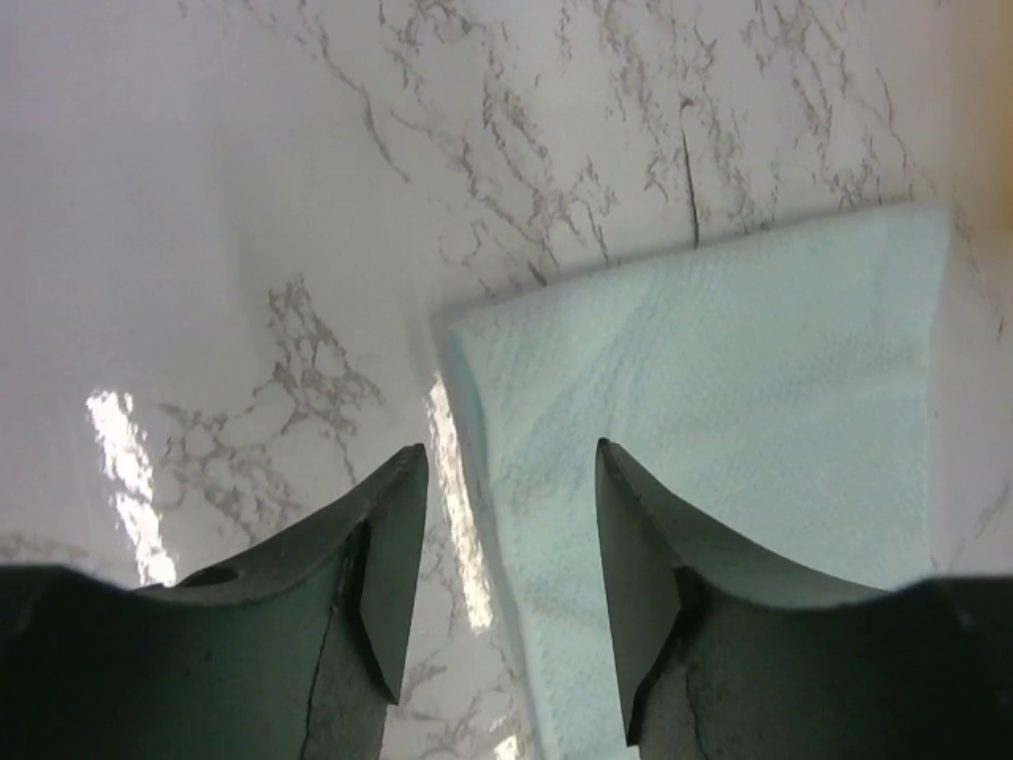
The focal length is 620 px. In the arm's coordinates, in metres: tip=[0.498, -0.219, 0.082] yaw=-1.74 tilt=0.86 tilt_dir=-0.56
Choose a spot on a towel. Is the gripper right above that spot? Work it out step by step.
Towel: at (754, 364)
Going straight down, the gripper lands at: (430, 419)
Error right in the image ≈ 0.143 m
Error up in the image ≈ 0.013 m
Image right, in the arm's axes = (cos(yaw), sin(yaw)) = (cos(-1.74), sin(-1.74)) = (-0.168, -0.986)
Image up, in the arm's axes = (-sin(yaw), cos(yaw)) = (0.986, -0.168)
Move = error right × image right + error up × image up = 0.143 × (-0.168, -0.986) + 0.013 × (0.986, -0.168) = (-0.011, -0.143) m
Target = tip + move = (0.498, -0.219) + (-0.011, -0.143) = (0.487, -0.362) m
Length of the move = √((-0.011)² + (-0.143)²) = 0.143 m
Lined up (within 0.02 m)? 0.143 ≥ 0.02, so no
